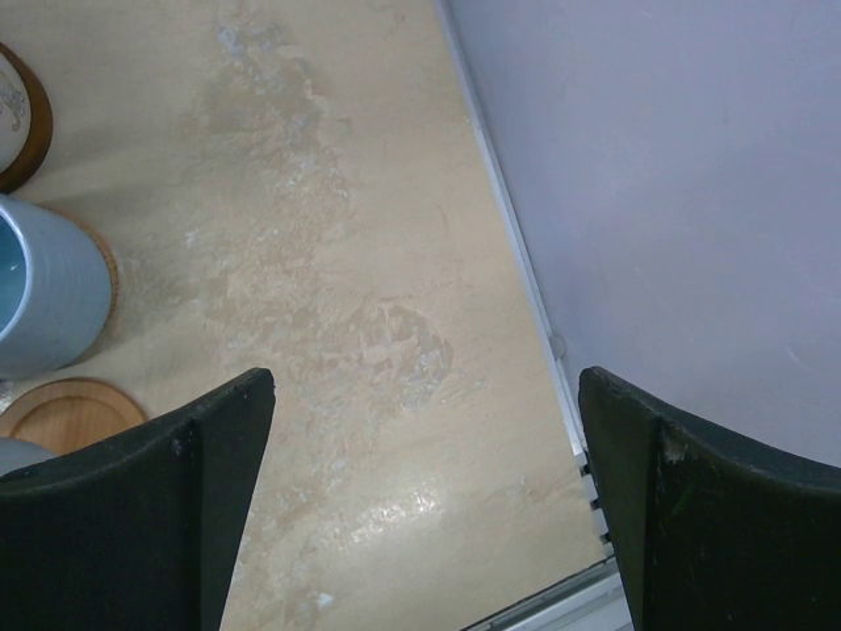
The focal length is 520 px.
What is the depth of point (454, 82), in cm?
39.2
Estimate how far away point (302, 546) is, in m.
0.347
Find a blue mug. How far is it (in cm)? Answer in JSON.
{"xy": [54, 268], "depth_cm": 25.2}
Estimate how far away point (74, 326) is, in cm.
28.0
